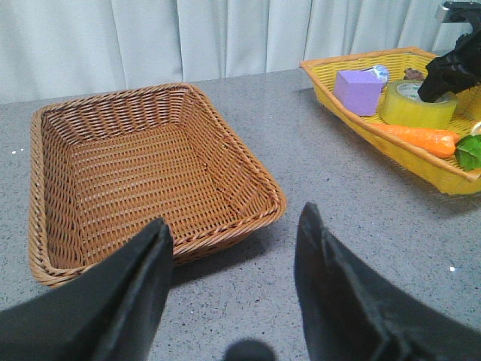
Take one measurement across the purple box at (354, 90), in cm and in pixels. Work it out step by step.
True size ≈ 7.7 cm
Edges: (334, 84), (378, 97)
Size in pixels = √((378 − 334)² + (97 − 84)²) = 46 px
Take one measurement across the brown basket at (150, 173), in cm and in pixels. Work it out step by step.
True size ≈ 24.1 cm
Edges: (30, 200), (254, 157)
Size in pixels = √((254 − 30)² + (200 − 157)²) = 228 px
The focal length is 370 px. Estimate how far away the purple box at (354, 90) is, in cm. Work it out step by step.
Depth = focal length × true size ÷ size in pixels = 370 × 7.7 ÷ 46 = 61.9 cm
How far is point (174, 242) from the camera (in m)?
0.33
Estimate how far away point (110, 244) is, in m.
0.40
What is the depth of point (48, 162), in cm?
44.8
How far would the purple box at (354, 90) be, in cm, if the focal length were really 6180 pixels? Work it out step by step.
Depth = focal length × true size ÷ size in pixels = 6180 × 7.7 ÷ 46 = 1034.5 cm
